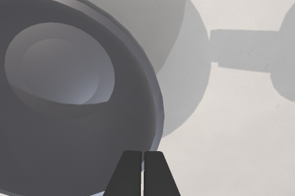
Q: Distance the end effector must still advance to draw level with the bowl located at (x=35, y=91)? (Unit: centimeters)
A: Around 6.4 centimeters.
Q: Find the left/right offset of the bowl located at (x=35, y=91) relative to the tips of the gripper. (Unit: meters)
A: 0.060 meters to the left.
